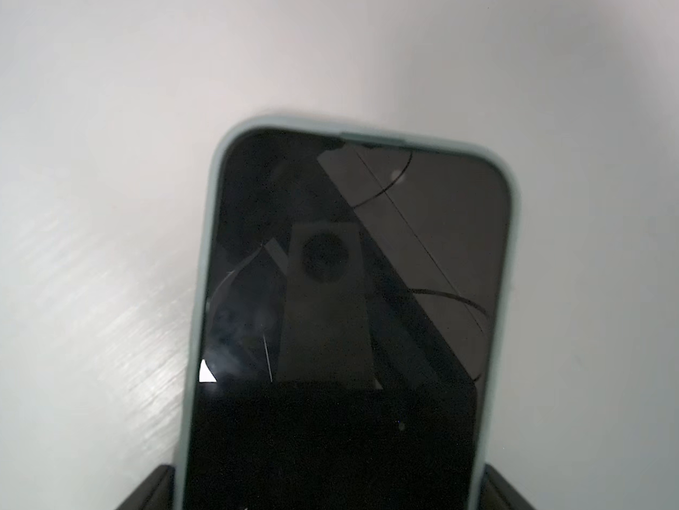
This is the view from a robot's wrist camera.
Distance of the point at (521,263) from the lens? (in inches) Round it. It's about 4in away.
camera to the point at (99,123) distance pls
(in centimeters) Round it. Roughly 9cm.
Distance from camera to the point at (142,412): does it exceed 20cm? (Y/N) N
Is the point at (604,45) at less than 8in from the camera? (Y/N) Y
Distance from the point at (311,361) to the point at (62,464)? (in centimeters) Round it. My estimate is 7cm.
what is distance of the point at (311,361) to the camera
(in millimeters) The point at (311,361) sits about 90mm away.
